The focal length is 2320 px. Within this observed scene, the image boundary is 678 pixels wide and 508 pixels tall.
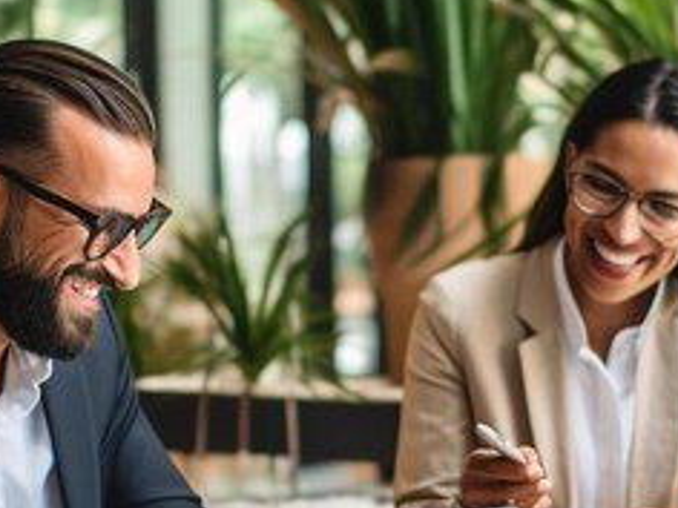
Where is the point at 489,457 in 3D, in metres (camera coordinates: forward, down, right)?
(2.74, 0.24, 0.18)

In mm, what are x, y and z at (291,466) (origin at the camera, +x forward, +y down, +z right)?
(4318, 395, -88)

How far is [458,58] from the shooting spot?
442 centimetres

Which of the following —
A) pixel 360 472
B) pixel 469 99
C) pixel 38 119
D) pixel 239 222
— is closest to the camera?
pixel 38 119

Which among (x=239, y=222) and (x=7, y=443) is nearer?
(x=7, y=443)

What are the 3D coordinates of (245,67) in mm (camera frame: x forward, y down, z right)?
(4833, -384, -191)

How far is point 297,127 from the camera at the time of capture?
28.3 ft

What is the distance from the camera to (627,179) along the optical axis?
3131 mm

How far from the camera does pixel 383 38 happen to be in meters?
4.50

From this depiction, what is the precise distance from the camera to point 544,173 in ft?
14.8

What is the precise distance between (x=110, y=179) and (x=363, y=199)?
1.98 m

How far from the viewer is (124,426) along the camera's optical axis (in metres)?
2.88

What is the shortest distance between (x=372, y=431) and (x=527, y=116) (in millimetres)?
682

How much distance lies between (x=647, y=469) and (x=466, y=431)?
0.85ft

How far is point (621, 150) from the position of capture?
3145 millimetres

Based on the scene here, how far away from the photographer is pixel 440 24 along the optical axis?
14.5ft

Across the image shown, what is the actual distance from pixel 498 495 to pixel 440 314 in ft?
1.82

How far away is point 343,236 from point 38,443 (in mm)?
5868

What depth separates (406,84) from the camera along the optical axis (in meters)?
4.47

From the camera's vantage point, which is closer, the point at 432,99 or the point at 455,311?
the point at 455,311

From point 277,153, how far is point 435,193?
14.4 feet

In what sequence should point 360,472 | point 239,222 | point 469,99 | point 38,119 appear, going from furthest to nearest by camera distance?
1. point 239,222
2. point 360,472
3. point 469,99
4. point 38,119

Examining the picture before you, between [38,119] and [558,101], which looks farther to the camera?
[558,101]
